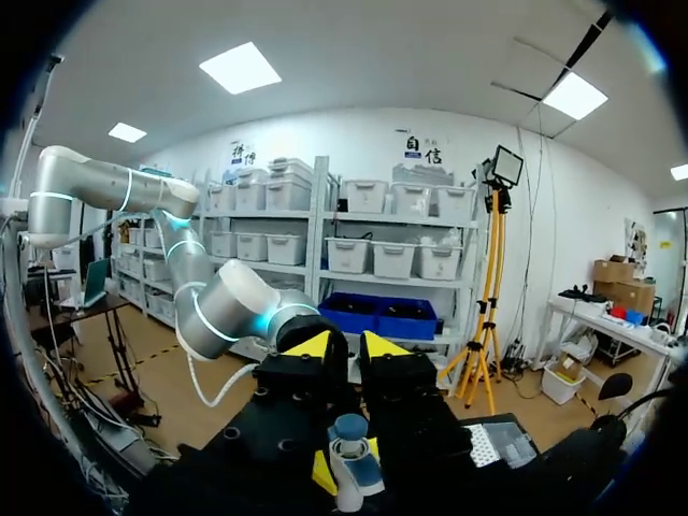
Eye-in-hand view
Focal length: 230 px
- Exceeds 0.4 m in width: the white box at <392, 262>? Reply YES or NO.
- NO
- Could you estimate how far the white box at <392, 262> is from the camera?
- Approximately 1.44 m.
